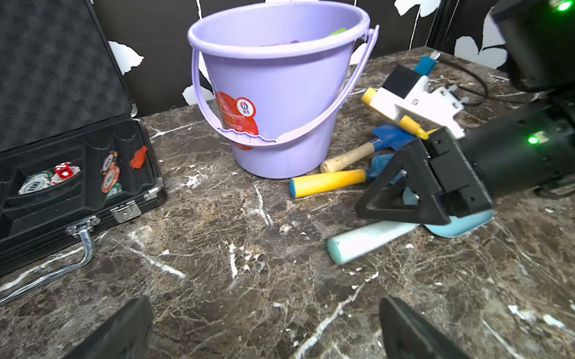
Operator: how far away is the spot at pixel column 170, row 331 from the camera in this shot
Tell me briefly.
Robot: Maybe 0.211 meters.
Operator: how far away is the spot at pixel column 278, row 59 from the camera in this shot
Tell me briefly.
Robot: Maybe 0.214 meters.
Operator: how far away is the spot at pixel column 450, row 139 from the camera in this shot
Tell me briefly.
Robot: Maybe 0.194 meters.
Operator: how far away is the spot at pixel column 242, row 218 from the camera in this shot
Tell me briefly.
Robot: Maybe 0.300 meters.
Operator: how far away is the spot at pixel column 456, row 156 from the camera in this shot
Tell me briefly.
Robot: Maybe 0.192 meters.
